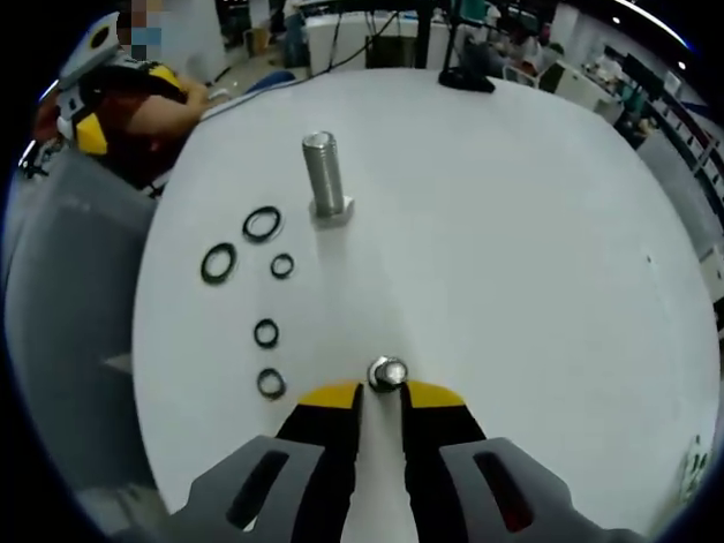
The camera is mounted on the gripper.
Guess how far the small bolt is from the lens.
0.123m
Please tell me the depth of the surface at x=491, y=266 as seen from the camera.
0.153m
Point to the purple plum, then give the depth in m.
no purple plum in view
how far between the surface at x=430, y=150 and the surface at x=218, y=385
0.263m
